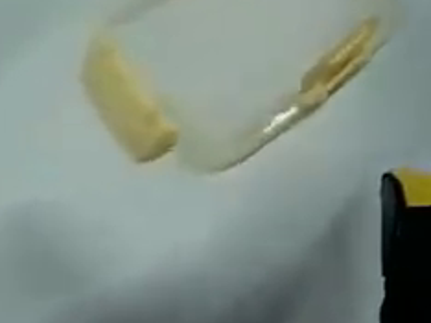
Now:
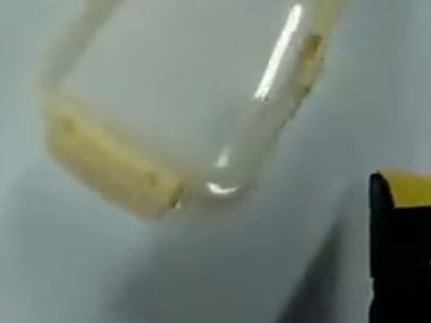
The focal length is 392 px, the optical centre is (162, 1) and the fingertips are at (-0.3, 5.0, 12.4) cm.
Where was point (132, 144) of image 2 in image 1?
[148, 85]
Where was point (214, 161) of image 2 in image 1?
[212, 132]
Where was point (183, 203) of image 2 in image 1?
[172, 155]
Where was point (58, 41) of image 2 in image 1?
out of view
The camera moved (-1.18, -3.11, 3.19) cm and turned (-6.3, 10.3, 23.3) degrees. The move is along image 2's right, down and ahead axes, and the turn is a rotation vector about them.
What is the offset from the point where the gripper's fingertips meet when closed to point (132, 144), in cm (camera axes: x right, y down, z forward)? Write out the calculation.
In image 1: (148, 85)
Lens distortion: small
Corrected for the turn = (148, 85) rotated by (6.3, -10.3, -23.3) degrees = (105, 56)
Shift in y = 56 - 144 = -88 px
Pixels from centre = 56 - 1 = 55 px
Depth = (focal length × move down - pixels from centre × move ahead) / shift = (392 × (-3.11) - 55 × 3.19) / (-88) = (-1219.12 - 175.45) / (-88) = -1394.57 / (-88) = 15.8 cm
Right of the camera ≈ -1.3 cm
Down from the camera ≈ 6.1 cm
Offset = (right, down, depth) - fingertips = (-1.3, 6.1, 15.8) - (-0.3, 5.0, 12.4) = (-1.0, 1.1, 3.4) cm
Between the fingers? no
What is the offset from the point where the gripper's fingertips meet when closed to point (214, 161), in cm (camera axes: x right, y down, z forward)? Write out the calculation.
In image 1: (212, 132)
Lens distortion: noticeable, but triangulation still works here
Corrected for the turn = (212, 132) rotated by (6.3, -10.3, -23.3) degrees = (180, 70)
Shift in y = 70 - 161 = -91 px
Pixels from centre = 70 - 1 = 69 px
Depth = (focal length × move down - pixels from centre × move ahead) / shift = (392 × (-3.11) - 69 × 3.19) / (-91) = (-1219.12 - 220.11) / (-91) = -1439.23 / (-91) = 15.8 cm
Right of the camera ≈ 2.2 cm
Down from the camera ≈ 6.9 cm
Offset = (right, down, depth) - fingertips = (2.2, 6.9, 15.8) - (-0.3, 5.0, 12.4) = (2.5, 1.9, 3.4) cm
Between the fingers? no
